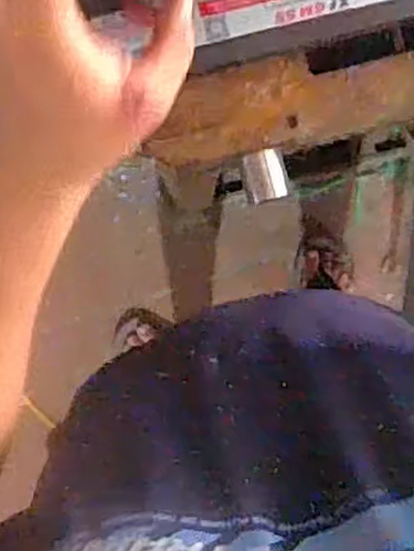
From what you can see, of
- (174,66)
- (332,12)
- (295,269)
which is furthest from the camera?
(295,269)

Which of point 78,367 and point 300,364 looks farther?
point 78,367

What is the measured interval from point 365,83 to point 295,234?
0.814 meters

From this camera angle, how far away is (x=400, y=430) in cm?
33.4

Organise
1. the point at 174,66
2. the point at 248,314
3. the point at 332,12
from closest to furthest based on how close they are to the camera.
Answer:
the point at 174,66 < the point at 248,314 < the point at 332,12

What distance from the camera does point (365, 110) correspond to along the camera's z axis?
723 mm

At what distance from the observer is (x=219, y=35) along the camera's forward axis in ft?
2.100

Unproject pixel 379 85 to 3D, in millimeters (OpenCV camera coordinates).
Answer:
(162, -179, 708)

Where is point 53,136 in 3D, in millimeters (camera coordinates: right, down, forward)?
(-76, -69, 383)

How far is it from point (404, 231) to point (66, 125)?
1217 mm

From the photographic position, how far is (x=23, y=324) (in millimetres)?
445

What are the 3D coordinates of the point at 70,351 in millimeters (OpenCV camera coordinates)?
(-125, 70, 703)

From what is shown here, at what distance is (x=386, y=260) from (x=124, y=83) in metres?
1.209

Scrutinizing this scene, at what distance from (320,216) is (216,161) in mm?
820

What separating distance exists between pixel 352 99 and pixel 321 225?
79.8cm

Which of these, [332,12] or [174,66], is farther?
[332,12]

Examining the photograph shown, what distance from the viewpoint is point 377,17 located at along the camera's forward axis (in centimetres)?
64.9

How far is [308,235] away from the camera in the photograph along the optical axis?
1510 mm

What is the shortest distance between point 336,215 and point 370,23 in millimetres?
853

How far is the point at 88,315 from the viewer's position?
700mm

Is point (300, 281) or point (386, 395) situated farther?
point (300, 281)

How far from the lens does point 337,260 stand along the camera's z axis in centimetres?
150.5

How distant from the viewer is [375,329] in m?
0.457
